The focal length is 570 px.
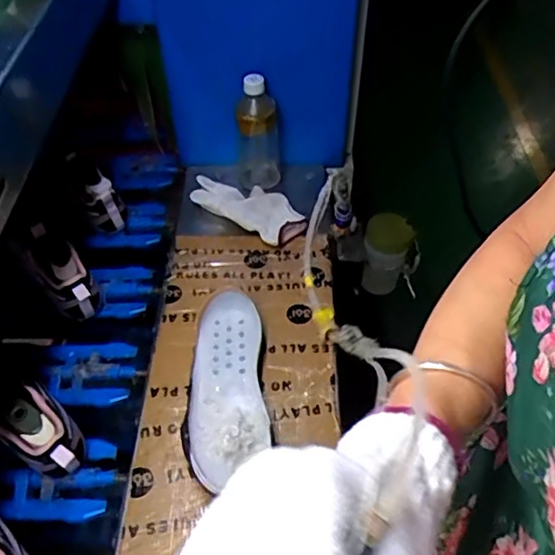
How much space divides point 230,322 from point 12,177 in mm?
355

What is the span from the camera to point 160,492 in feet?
2.034

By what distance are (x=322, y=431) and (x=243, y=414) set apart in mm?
94

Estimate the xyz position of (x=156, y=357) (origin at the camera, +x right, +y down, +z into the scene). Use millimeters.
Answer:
(-153, 101, 722)

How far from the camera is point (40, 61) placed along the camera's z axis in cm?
64.3

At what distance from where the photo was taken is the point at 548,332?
9.85 inches

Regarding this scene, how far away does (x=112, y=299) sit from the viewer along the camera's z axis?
828 mm

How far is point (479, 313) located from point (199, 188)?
1.968ft

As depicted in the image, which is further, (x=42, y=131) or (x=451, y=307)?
(x=42, y=131)

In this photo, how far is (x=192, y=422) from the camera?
2.137ft

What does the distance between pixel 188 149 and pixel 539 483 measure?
29.84 inches

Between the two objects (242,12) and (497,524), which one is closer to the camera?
(497,524)

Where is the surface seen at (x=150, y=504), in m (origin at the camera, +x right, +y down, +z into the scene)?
(-0.134, 0.241, 0.609)

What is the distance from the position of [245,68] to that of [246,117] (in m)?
0.074

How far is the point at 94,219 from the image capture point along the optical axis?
86.8cm

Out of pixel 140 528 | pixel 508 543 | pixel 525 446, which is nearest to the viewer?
pixel 525 446

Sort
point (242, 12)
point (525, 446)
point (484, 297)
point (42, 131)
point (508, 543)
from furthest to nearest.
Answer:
point (42, 131)
point (242, 12)
point (484, 297)
point (508, 543)
point (525, 446)

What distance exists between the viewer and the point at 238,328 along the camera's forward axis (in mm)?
729

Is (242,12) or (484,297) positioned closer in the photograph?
(484,297)

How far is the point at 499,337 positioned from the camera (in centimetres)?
32.7

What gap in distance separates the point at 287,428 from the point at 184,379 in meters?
0.140

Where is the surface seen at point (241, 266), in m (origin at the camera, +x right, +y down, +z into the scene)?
(-0.051, -0.016, 0.816)

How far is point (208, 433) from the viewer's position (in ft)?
2.108
